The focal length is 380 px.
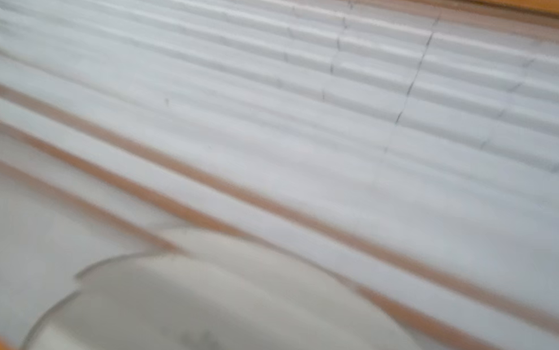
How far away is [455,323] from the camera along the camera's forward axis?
0.06m

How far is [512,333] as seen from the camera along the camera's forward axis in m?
0.06

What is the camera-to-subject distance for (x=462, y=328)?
6.2 cm

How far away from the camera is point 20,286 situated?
0.05 m

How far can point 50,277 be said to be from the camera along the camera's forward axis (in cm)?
5.6

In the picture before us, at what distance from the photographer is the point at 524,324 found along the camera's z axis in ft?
0.21

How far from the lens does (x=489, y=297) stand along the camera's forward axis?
0.228 feet

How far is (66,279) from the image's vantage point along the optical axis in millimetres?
56
